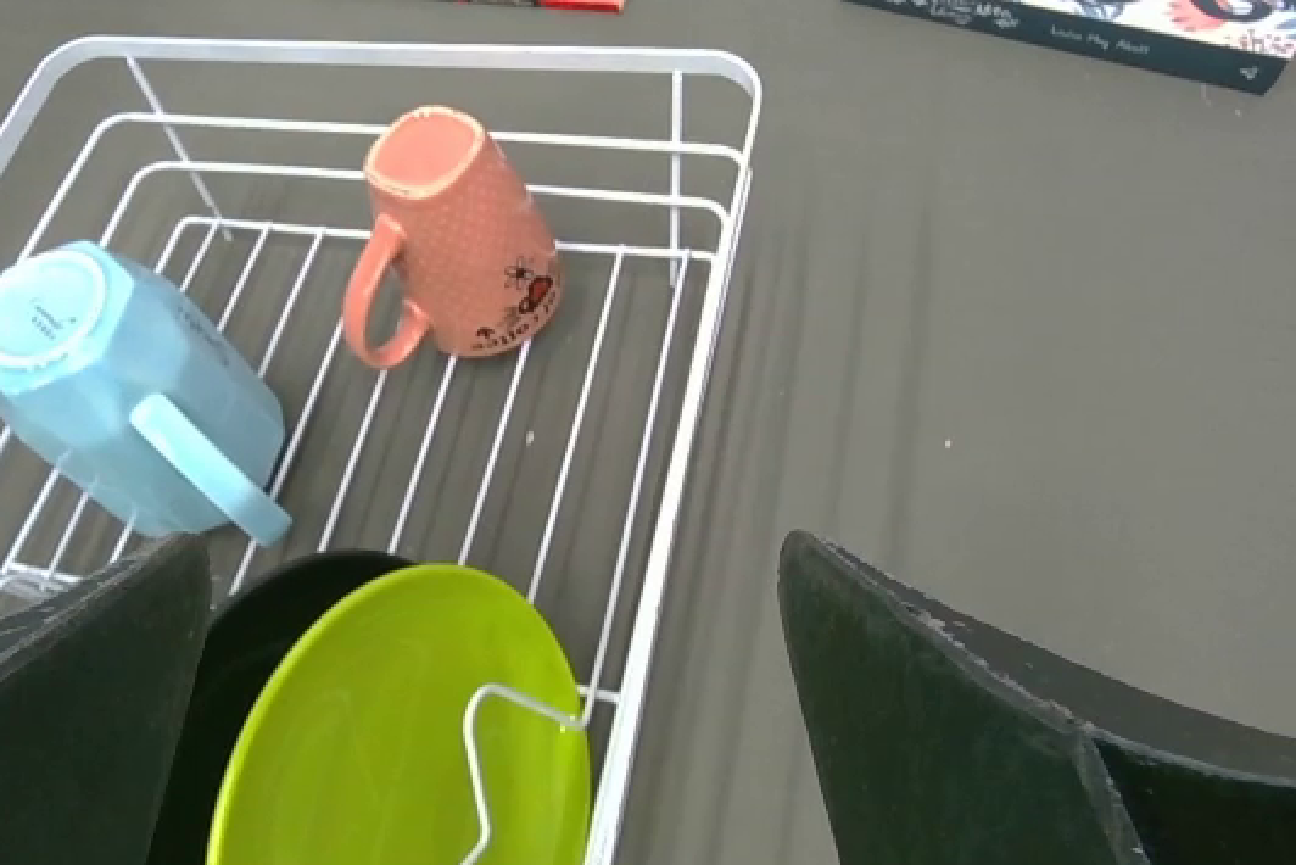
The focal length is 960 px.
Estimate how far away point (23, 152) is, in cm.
56.2
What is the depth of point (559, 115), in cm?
49.4
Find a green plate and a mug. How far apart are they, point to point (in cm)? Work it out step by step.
Green plate: pixel (347, 817), depth ~ 25.5 cm
Mug: pixel (464, 237), depth ~ 35.6 cm
Gap across the image ~ 17.7 cm
Depth gap = 35.6 - 25.5 = 10.1 cm
Straight-line distance = sqrt(gap across the image**2 + depth gap**2) = sqrt(17.7**2 + 10.1**2) = 20.4 cm
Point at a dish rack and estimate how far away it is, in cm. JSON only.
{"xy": [249, 225], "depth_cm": 49.2}
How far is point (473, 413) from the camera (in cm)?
42.3
